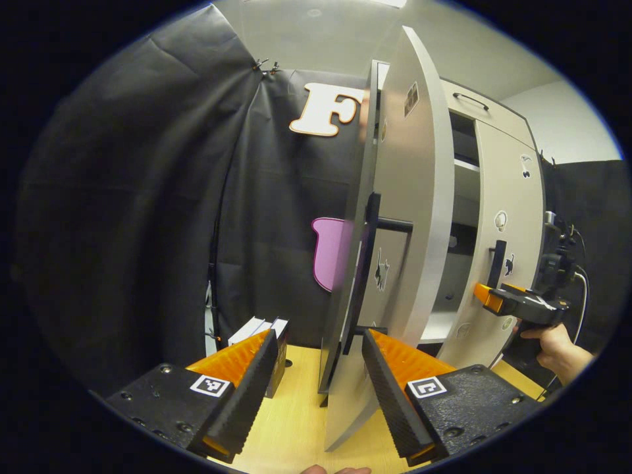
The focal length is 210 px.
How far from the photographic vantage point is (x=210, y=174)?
0.573 metres

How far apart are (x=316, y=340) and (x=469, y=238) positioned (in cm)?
71.7

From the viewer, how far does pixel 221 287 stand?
0.660 meters

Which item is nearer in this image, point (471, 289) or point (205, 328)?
point (471, 289)

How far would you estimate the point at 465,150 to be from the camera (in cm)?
53.6

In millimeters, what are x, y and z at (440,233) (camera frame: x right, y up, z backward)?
(73, 3, -109)

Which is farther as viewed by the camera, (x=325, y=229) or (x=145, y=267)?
(x=325, y=229)

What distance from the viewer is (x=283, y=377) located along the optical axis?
547mm

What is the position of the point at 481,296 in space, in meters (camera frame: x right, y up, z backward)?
(0.281, -0.114, -0.262)

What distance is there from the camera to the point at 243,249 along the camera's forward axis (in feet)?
2.226

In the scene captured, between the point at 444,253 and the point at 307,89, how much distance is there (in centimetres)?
92.9

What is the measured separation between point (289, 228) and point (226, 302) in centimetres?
37.6

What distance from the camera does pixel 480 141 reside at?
0.310 metres

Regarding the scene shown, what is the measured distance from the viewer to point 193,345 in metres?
0.563

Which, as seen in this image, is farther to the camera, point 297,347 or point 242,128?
point 297,347

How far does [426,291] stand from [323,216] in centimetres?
60.7

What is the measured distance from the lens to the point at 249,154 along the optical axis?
66.6 centimetres

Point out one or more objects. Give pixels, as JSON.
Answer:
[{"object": "light wooden tabletop", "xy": [297, 421]}]
